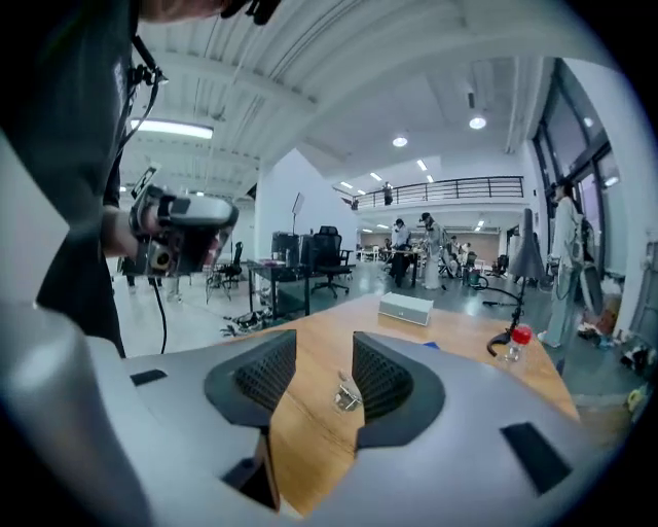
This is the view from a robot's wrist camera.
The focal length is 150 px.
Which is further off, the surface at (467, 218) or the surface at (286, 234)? surface at (467, 218)
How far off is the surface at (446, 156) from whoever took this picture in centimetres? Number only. 414
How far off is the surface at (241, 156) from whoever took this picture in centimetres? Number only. 257
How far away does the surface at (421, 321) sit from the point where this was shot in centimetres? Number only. 63
